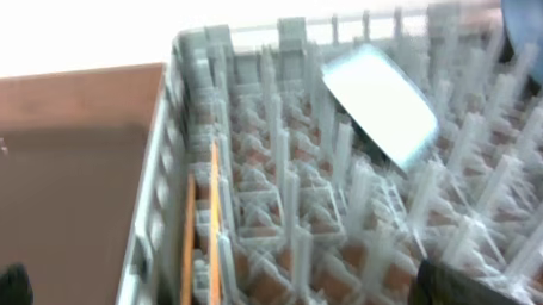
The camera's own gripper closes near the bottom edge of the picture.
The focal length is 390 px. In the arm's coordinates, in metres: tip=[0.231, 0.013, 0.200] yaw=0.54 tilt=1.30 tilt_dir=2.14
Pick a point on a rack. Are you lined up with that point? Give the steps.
Rack: pixel (313, 216)
Going straight down, the gripper lands: below the image
Error right in the image ≈ 0.064 m
Error up in the image ≈ 0.183 m
Image right, in the arm's axes = (cos(yaw), sin(yaw)) = (cos(0.54), sin(0.54)) = (0.858, 0.514)
Image up, in the arm's axes = (-sin(yaw), cos(yaw)) = (-0.514, 0.858)
Move = error right × image right + error up × image up = 0.064 × (0.858, 0.514) + 0.183 × (-0.514, 0.858) = (-0.039, 0.190) m
Goal = tip + move = (0.231, 0.013) + (-0.039, 0.190) = (0.192, 0.203) m
Length of the move = √((-0.039)² + 0.190²) = 0.194 m
Lined up (within 0.02 m)? 0.194 ≥ 0.02, so no
